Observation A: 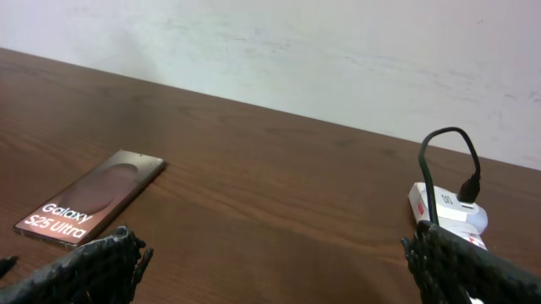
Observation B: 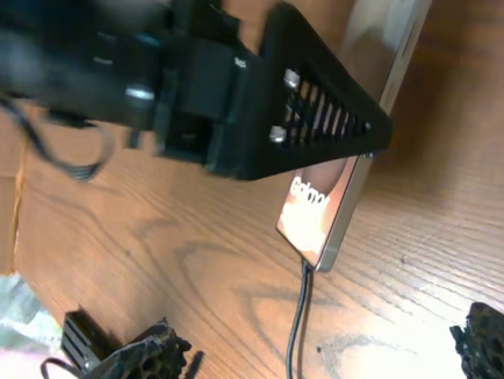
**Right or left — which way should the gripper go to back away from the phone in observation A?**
right

